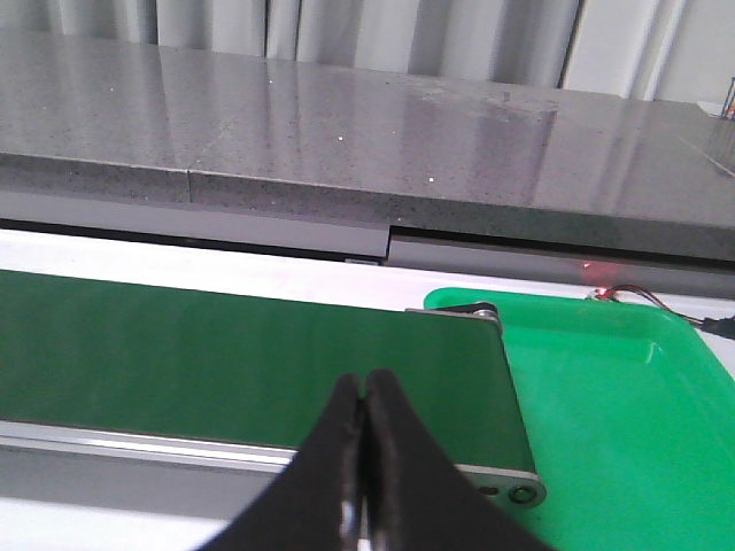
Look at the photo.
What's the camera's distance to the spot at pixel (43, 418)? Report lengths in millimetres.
331 mm or so.

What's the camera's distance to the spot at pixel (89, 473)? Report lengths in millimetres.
350 mm or so.

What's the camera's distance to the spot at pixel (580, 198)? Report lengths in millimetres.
641 mm or so.

